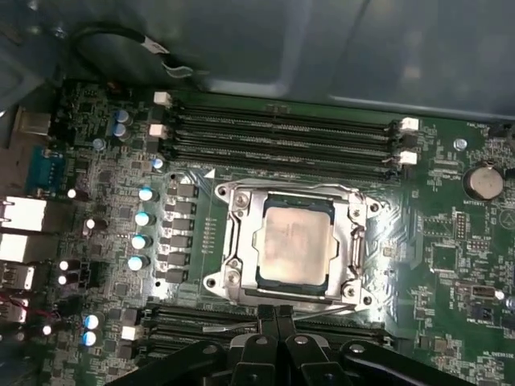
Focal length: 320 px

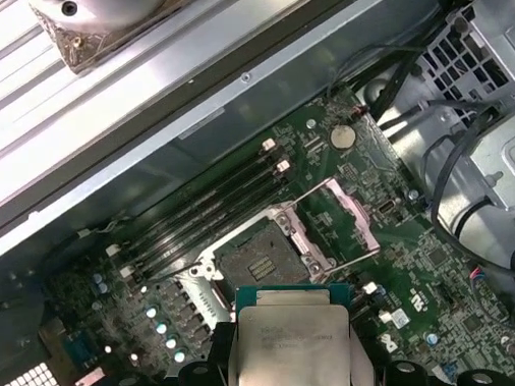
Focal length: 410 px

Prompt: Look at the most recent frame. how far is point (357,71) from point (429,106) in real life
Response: ~69mm

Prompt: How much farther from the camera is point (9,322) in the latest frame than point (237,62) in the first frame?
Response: 78mm

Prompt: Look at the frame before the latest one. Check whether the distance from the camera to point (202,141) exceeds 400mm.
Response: no

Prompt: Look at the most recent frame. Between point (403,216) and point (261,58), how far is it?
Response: ~198mm

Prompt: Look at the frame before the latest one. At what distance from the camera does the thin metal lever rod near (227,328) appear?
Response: ~182mm

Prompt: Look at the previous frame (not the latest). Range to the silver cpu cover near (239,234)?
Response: ~190mm

